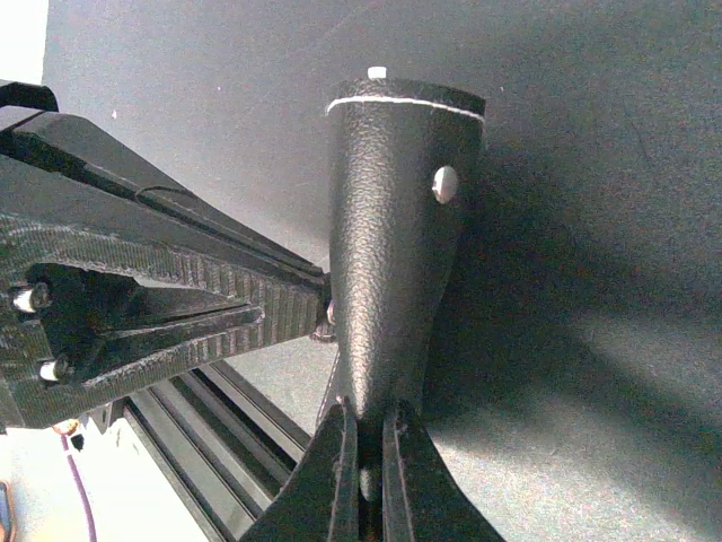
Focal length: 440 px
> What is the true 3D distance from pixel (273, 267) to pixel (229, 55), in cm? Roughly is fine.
17
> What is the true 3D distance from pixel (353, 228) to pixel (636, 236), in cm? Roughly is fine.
8
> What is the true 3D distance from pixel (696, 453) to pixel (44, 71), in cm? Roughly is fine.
65
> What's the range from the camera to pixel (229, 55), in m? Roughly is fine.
0.23
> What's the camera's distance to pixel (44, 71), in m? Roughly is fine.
0.50
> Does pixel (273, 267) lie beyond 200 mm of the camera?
Nope
